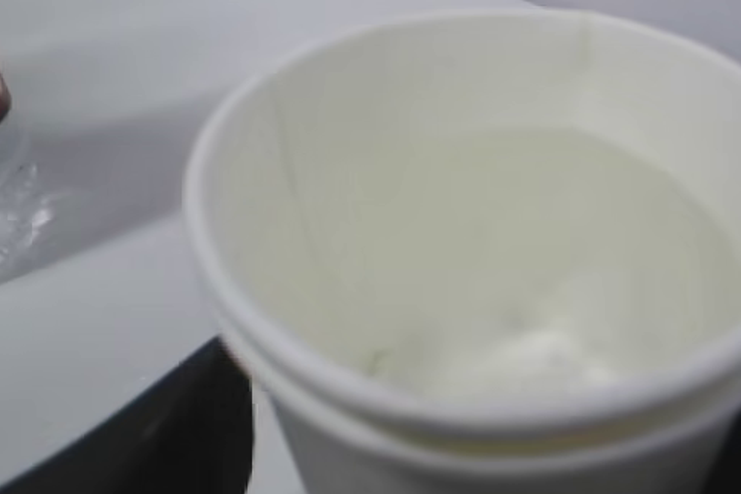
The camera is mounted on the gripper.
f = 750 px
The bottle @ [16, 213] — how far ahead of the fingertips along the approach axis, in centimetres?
9.3 cm.

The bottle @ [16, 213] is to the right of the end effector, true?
nope

